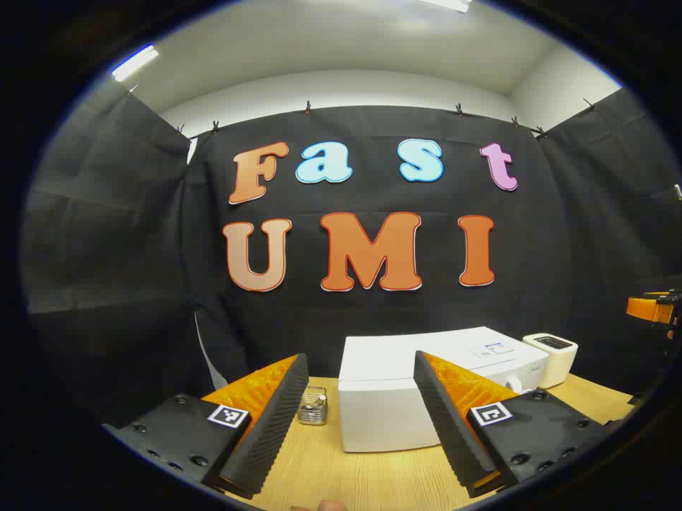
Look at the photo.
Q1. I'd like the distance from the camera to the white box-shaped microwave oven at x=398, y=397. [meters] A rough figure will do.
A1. 0.25 meters

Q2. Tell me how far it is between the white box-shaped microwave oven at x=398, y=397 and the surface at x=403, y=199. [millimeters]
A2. 694 millimeters

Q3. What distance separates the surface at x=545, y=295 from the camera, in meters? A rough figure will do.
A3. 0.64 meters

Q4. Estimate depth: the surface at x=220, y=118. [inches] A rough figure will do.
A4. 38 inches

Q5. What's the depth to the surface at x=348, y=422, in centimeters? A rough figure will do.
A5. 25 centimeters

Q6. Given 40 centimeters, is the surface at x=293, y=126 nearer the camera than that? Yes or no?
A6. No

